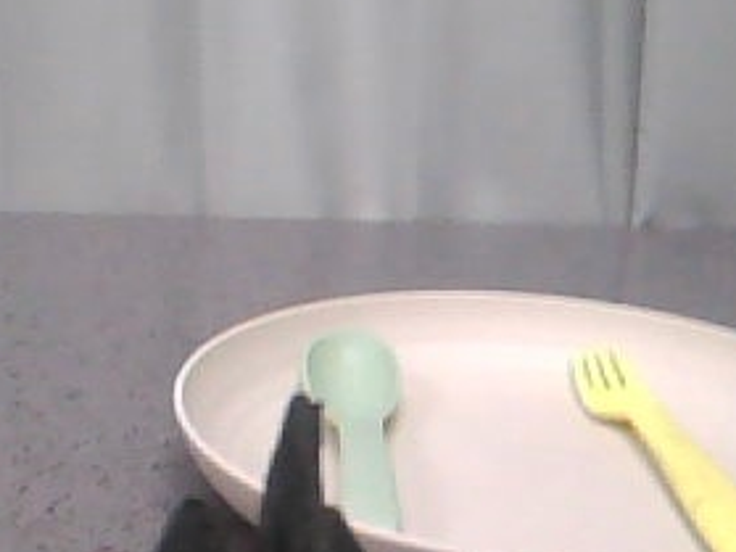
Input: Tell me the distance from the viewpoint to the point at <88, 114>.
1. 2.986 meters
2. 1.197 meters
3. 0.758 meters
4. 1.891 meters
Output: 3
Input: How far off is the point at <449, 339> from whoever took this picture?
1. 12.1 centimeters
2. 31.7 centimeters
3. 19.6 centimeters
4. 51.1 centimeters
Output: 4
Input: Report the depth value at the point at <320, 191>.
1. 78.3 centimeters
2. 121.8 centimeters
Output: 1
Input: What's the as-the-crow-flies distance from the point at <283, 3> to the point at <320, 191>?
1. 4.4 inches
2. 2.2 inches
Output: 1
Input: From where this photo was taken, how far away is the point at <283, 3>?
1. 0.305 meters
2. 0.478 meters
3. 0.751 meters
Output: 3
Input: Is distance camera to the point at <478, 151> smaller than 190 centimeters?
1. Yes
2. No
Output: 1
